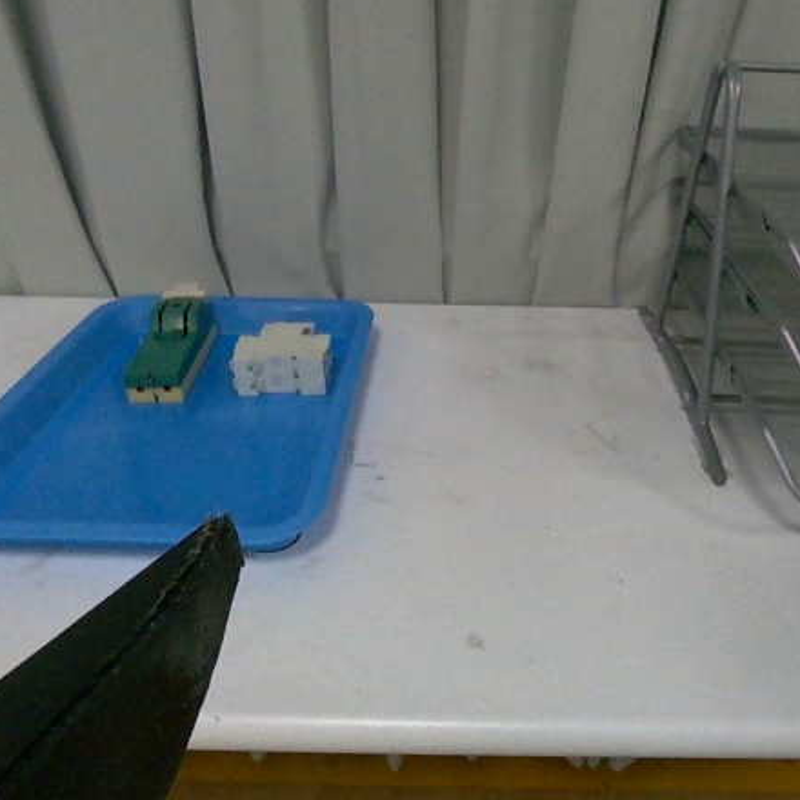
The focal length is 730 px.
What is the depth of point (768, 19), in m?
0.593
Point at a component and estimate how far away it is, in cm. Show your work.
Location: (280, 364)
Opposite edges: (231, 360), (331, 360)
Size in the image = 331 − 231 = 100 px
Physical size ≈ 8.0 cm
Depth = focal length × physical size / size in the image = 730 × 8.0 / 100 = 58.4 cm
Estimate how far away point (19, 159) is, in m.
0.659
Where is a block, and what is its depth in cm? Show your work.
Location: (173, 348)
Opposite edges: (145, 336), (203, 363)
Size in the image = √((203 − 145)² + (363 − 336)²) = 64 px
Physical size ≈ 5.4 cm
Depth = focal length × physical size / size in the image = 730 × 5.4 / 64 = 61.6 cm
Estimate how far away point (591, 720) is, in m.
0.365
